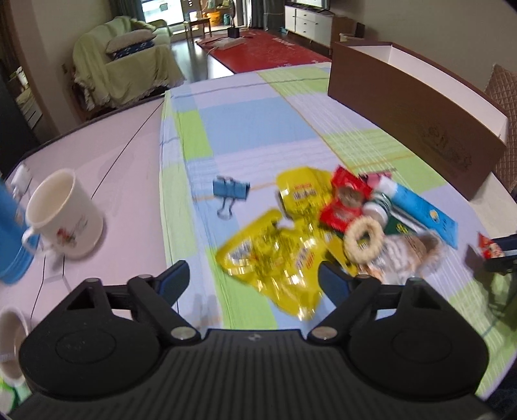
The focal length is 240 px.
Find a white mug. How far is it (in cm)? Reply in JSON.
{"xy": [61, 213], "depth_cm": 19.1}
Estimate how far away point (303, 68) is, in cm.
54.5
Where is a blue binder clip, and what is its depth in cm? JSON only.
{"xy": [234, 190], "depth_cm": 28.1}
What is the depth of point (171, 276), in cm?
11.2
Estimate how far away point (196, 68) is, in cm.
252.5
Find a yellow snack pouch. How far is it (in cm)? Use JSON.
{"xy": [277, 260], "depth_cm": 22.5}
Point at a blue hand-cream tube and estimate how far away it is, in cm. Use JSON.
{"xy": [403, 197], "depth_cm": 25.0}
